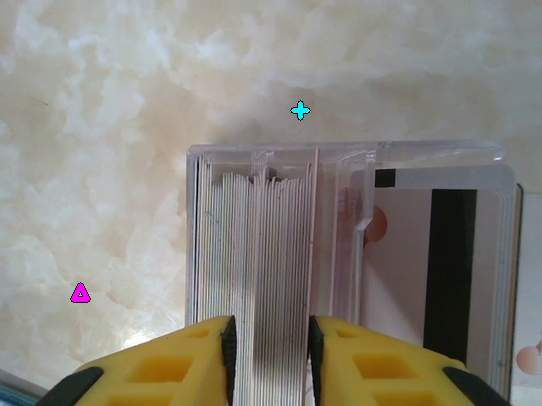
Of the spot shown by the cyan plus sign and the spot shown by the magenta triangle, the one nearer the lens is the spot shown by the cyan plus sign.
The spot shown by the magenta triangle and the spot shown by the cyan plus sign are 16 cm apart.
